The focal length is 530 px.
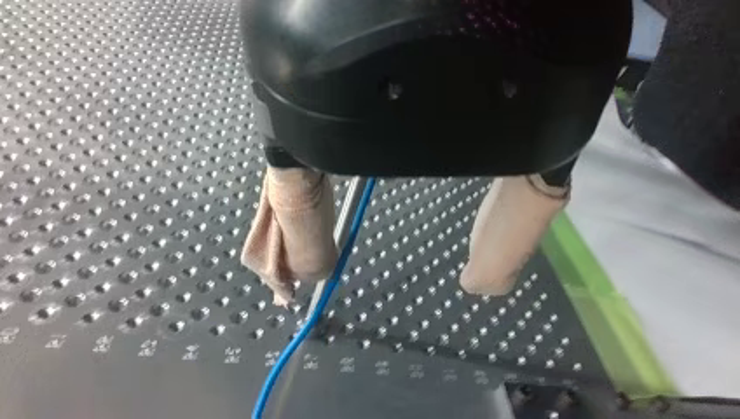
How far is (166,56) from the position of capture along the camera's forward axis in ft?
1.647

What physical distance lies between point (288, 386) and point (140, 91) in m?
0.297

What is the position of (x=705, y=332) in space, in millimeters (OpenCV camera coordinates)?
(253, 82, 409)

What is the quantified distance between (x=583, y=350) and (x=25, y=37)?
0.510 m

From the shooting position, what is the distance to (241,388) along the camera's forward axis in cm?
25.4

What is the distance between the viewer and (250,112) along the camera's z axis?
1.527 ft

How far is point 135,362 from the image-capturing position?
249mm

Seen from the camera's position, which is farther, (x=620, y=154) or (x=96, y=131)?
(x=620, y=154)

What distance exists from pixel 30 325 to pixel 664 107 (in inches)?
32.20

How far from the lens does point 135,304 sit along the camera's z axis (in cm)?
27.4

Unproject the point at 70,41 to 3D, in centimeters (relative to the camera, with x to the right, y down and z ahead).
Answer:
(-27.1, -16.4, 47.2)

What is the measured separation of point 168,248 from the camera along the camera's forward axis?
0.310m

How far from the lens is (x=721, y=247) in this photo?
54.5cm

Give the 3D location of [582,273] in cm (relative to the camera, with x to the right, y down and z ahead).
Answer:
(16.2, 3.7, 41.9)

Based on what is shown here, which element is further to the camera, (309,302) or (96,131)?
(96,131)

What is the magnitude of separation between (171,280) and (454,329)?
0.556ft

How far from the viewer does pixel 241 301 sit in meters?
0.295

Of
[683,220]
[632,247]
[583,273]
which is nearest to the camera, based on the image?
[583,273]

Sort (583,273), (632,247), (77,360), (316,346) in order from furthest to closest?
1. (632,247)
2. (583,273)
3. (316,346)
4. (77,360)

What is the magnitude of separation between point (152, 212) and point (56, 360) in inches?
4.55

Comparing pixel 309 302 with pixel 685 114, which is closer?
pixel 309 302

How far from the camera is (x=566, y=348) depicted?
34.4cm

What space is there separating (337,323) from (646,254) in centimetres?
32.2
